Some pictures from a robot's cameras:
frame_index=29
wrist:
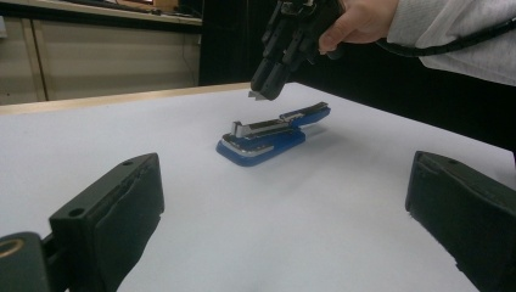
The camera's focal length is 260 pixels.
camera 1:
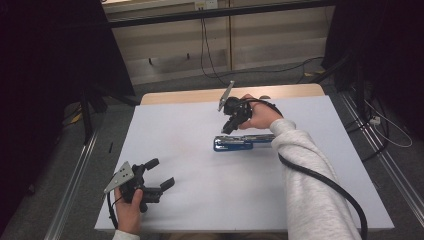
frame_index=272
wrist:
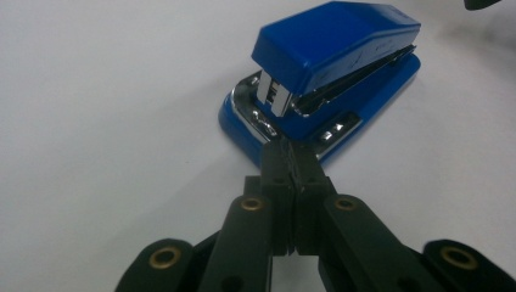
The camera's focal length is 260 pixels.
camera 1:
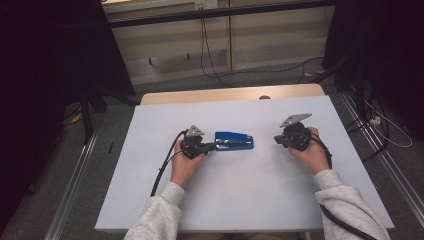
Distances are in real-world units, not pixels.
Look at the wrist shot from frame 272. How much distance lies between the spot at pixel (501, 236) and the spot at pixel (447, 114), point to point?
distance from the spot at pixel (501, 236) to the spot at pixel (447, 114) is roughly 7 centimeters
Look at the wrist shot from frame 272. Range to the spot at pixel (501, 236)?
The spot at pixel (501, 236) appears at a camera distance of 12 centimeters.
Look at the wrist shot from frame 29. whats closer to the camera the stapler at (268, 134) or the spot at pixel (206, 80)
In the comparison between the stapler at (268, 134) and the spot at pixel (206, 80), the closer to the camera is the stapler at (268, 134).
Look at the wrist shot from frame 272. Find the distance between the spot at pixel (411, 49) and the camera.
The spot at pixel (411, 49) lies at roughly 16 centimeters from the camera.
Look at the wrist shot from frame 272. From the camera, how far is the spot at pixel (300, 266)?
The photo places the spot at pixel (300, 266) at a depth of 10 centimeters.
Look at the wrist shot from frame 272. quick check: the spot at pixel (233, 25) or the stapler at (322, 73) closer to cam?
Comparing how far the spot at pixel (233, 25) and the stapler at (322, 73) are from the camera, the nearer is the stapler at (322, 73).
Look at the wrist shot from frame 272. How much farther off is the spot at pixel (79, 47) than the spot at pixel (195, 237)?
The spot at pixel (79, 47) sits deeper in the scene than the spot at pixel (195, 237), by 5 centimeters.
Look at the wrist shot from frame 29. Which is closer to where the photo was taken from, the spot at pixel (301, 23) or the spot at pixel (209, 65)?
Out of the spot at pixel (301, 23) and the spot at pixel (209, 65), closest to the camera is the spot at pixel (301, 23).
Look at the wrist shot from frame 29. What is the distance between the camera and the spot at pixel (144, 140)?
The spot at pixel (144, 140) lies at roughly 30 centimeters from the camera.
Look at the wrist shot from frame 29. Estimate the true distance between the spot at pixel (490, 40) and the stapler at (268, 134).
From the spot at pixel (490, 40) to the stapler at (268, 134) it is 26 centimeters.
